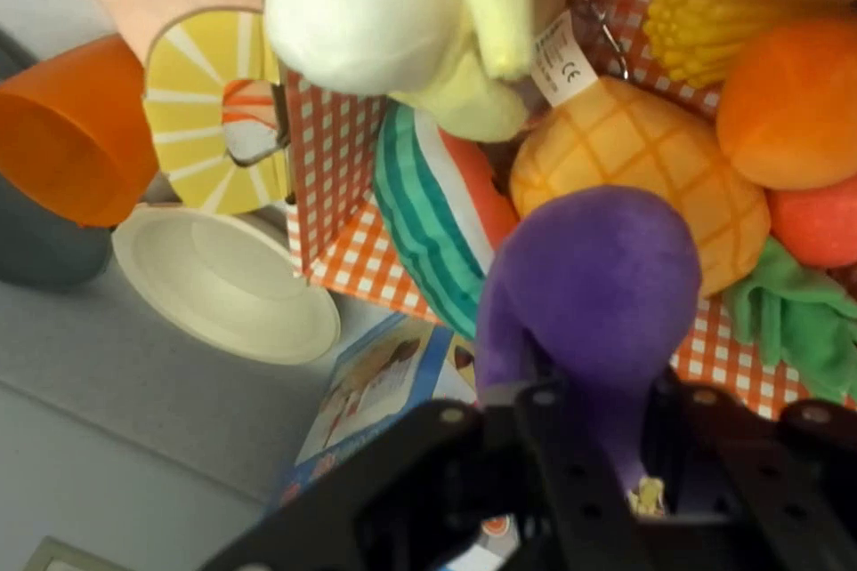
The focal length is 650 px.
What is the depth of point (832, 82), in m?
0.20
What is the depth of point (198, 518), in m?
0.52
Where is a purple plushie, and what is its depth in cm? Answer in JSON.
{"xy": [588, 298], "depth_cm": 13.7}
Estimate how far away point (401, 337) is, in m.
0.40
